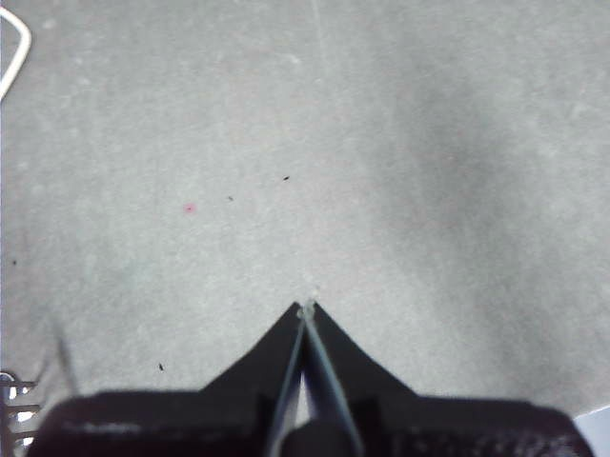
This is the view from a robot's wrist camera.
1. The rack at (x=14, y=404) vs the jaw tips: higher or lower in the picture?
lower
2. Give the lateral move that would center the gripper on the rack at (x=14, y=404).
23.0 centimetres to the left
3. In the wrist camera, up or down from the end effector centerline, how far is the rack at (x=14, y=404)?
17.6 centimetres down
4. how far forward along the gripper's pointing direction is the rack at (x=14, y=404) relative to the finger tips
14.5 centimetres
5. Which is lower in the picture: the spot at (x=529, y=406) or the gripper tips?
the spot at (x=529, y=406)
